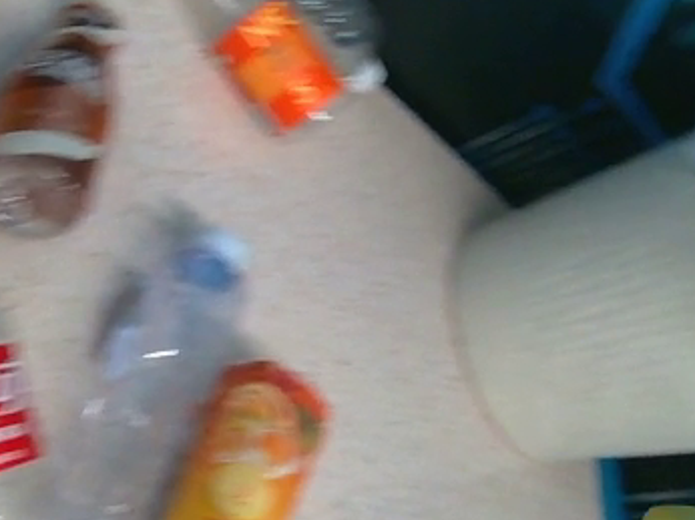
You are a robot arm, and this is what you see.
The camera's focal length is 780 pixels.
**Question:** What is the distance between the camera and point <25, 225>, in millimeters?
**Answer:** 343

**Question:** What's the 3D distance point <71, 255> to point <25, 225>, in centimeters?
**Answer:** 4.6

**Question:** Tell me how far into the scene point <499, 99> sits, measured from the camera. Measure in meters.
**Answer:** 0.751

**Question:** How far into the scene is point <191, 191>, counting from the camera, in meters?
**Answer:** 0.474

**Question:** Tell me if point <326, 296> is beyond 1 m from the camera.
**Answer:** Nope.

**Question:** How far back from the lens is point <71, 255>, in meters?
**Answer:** 0.387

